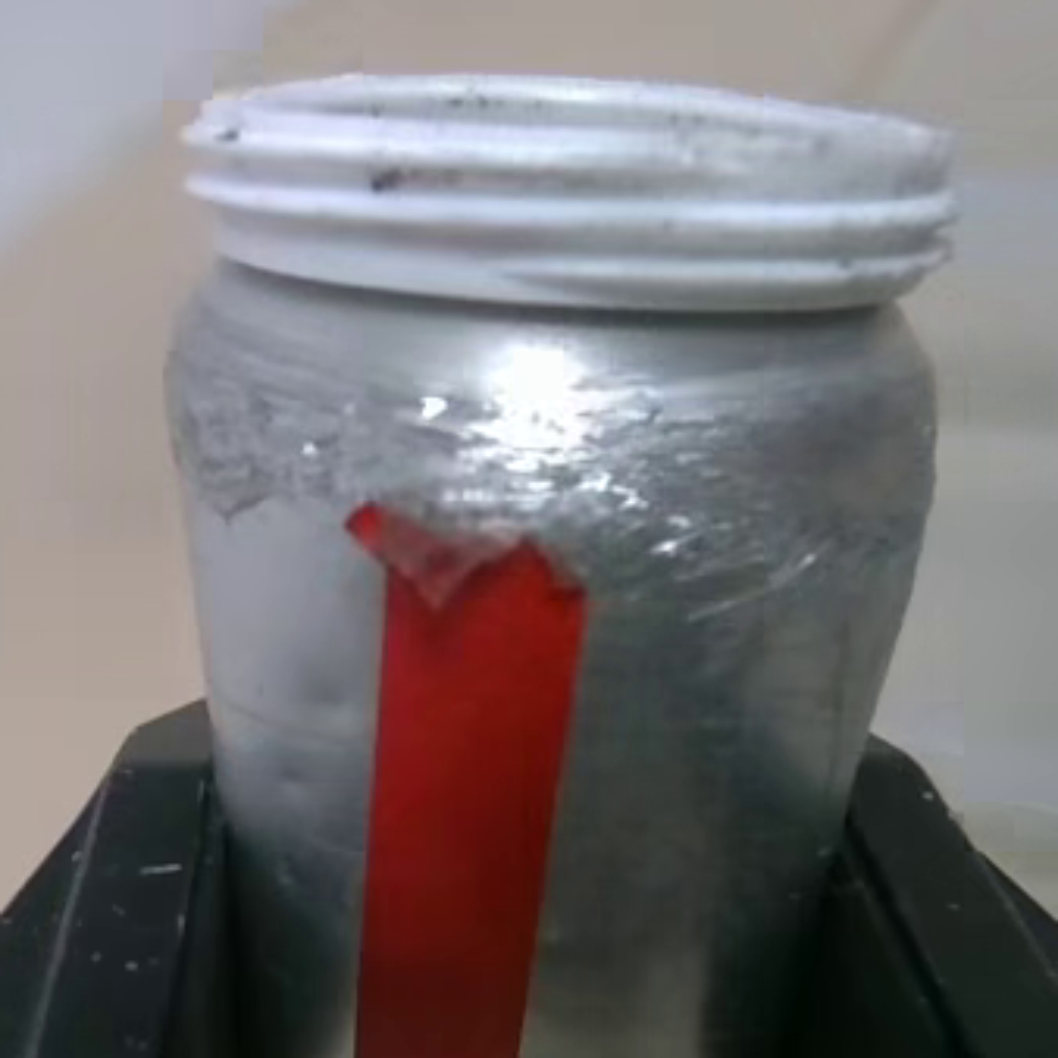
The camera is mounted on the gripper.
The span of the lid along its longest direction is 3.9 centimeters.
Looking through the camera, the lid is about 5.7 centimeters away.
